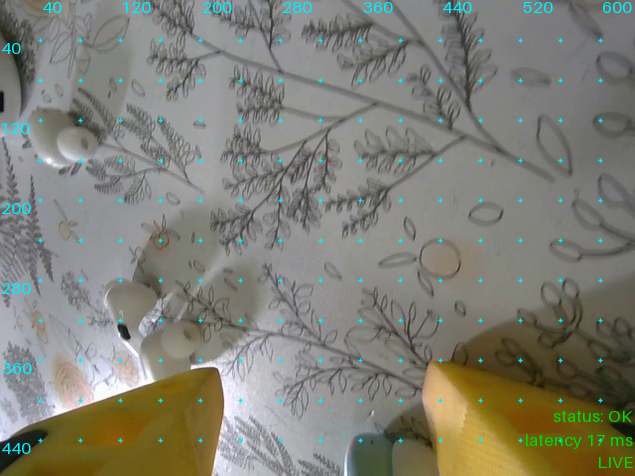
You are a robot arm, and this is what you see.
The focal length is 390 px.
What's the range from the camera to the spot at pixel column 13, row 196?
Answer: 7 inches
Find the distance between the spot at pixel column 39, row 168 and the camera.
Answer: 7 inches
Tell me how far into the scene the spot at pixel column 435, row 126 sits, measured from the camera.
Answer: 3 inches
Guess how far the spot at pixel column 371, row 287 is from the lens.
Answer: 4 inches
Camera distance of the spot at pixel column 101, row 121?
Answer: 5 inches
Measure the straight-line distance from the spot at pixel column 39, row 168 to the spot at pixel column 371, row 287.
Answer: 6 inches
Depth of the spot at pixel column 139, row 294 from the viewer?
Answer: 5 inches
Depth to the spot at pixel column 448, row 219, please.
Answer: 3 inches
